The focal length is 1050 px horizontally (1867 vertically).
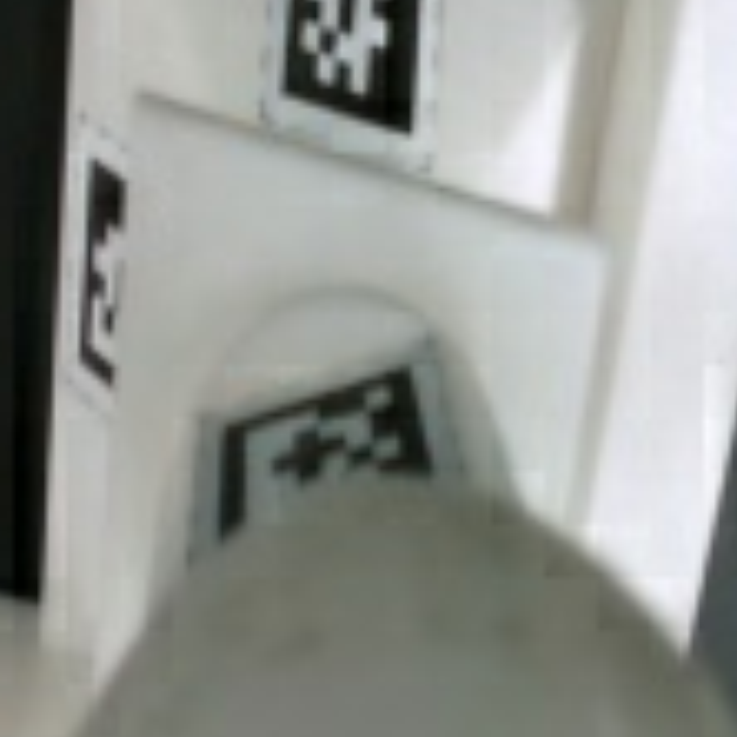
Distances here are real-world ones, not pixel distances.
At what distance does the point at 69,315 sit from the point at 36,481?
0.025 m

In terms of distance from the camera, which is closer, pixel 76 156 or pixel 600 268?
pixel 600 268

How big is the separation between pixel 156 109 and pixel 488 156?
0.062 meters

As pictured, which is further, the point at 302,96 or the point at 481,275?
the point at 302,96

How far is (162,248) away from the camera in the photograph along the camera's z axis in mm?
117

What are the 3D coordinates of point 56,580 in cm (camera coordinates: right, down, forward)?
(-5.5, 2.1, 18.3)

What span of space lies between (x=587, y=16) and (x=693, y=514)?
4.7 cm

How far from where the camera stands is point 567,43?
0.166m

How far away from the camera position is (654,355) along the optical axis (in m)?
0.162

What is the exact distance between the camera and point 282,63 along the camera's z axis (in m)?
0.155

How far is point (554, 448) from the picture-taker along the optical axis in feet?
0.413

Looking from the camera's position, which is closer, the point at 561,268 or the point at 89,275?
the point at 561,268

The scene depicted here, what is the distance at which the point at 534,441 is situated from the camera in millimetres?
126

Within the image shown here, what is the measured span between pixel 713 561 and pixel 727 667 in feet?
0.046

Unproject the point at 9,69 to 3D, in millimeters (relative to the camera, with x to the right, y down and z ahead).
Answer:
(-59, -28, 174)

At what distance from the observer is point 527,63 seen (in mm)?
164

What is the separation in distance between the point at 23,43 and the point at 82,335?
29 mm

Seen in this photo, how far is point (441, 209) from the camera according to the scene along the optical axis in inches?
4.71

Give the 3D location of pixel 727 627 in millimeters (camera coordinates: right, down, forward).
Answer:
(71, 29, 208)

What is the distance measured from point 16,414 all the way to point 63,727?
0.034 m

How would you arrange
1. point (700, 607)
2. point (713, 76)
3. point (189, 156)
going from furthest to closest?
point (700, 607)
point (713, 76)
point (189, 156)

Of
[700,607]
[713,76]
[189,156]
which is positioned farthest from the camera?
[700,607]

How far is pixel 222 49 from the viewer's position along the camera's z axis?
0.506 feet
